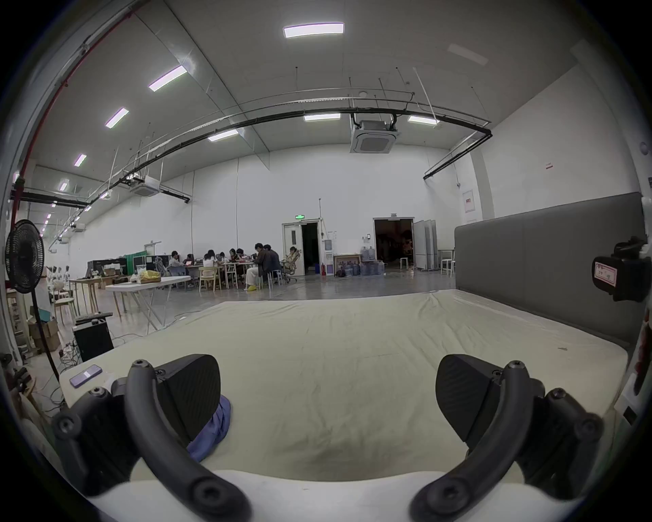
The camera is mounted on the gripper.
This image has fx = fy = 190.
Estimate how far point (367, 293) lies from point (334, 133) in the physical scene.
6.00 meters

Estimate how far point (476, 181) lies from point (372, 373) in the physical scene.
8.47 meters

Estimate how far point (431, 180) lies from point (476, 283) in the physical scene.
7.71 meters

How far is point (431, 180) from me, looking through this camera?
6.99 meters

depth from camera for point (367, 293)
3.88 meters

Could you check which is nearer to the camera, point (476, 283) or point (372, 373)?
point (372, 373)

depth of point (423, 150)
6.90 meters

